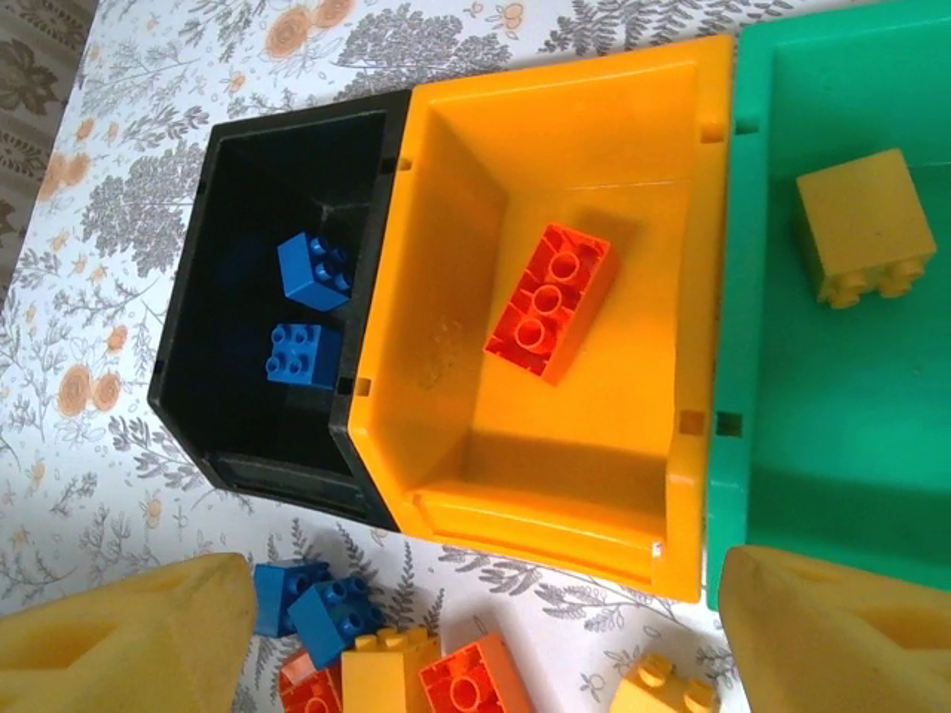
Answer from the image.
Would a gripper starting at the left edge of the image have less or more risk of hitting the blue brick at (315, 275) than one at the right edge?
more
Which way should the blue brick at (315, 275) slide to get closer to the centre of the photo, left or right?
right
